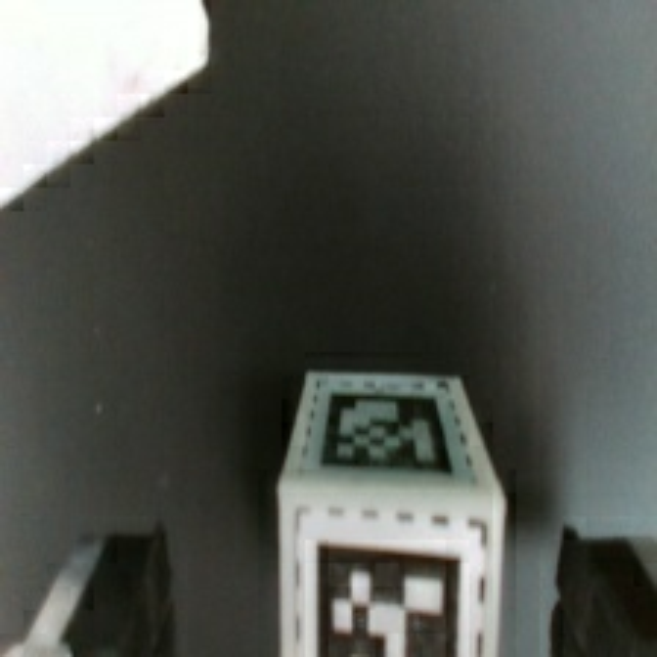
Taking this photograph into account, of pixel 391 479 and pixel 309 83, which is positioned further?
pixel 309 83

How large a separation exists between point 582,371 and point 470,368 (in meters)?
0.02

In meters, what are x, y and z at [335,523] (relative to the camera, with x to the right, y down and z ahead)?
(0.000, 0.016, 0.065)

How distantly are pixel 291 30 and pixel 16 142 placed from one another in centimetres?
5.7

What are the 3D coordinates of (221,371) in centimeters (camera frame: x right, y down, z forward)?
(-2.3, 0.6, 9.5)

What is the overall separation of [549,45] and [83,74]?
8.7 centimetres

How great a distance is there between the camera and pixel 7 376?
0.322ft

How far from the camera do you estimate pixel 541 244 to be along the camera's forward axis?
0.285ft

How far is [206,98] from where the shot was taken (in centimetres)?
8.8

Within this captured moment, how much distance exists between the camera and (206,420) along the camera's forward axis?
9.6 cm

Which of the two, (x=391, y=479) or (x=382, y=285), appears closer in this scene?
(x=391, y=479)

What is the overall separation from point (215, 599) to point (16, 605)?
0.153 ft

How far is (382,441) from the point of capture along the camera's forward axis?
75 millimetres

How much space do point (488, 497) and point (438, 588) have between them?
10mm

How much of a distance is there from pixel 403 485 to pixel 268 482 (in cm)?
4.0

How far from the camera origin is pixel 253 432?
96 mm

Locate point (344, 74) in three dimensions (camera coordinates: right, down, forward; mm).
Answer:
(2, -26, 86)

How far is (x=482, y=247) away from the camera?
8.8 centimetres

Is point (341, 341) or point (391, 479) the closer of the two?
point (391, 479)

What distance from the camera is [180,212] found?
0.300 feet

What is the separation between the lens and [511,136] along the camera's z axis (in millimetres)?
85
